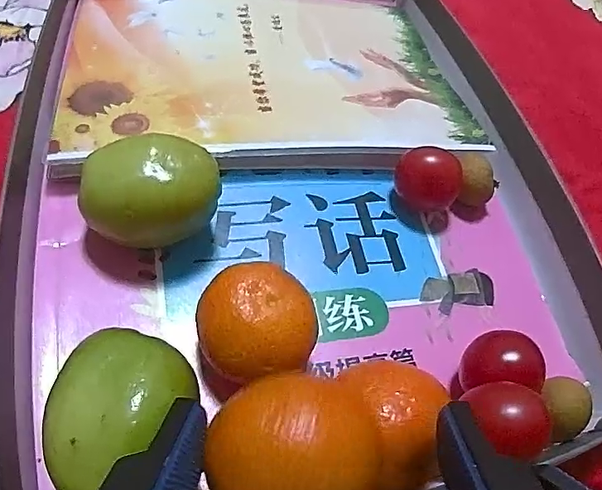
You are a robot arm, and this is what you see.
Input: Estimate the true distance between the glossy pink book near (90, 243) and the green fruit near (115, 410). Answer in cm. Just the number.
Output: 8.4
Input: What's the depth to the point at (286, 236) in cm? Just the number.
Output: 20.0
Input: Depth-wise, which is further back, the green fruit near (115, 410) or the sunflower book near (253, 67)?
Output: sunflower book
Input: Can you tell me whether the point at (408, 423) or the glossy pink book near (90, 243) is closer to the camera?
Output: point at (408, 423)
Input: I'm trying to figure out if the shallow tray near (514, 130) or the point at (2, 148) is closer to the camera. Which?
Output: point at (2, 148)
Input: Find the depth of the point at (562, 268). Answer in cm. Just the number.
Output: 21.1
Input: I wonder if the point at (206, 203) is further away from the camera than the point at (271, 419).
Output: yes
